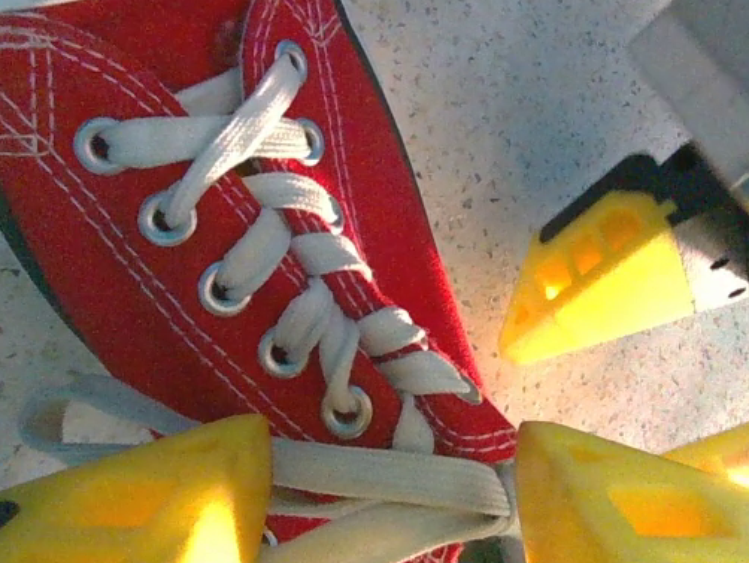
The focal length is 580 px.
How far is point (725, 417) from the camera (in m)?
0.266
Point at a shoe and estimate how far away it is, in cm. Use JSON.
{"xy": [148, 93], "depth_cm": 10.0}
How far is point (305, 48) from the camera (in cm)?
12.3
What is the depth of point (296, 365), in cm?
10.5
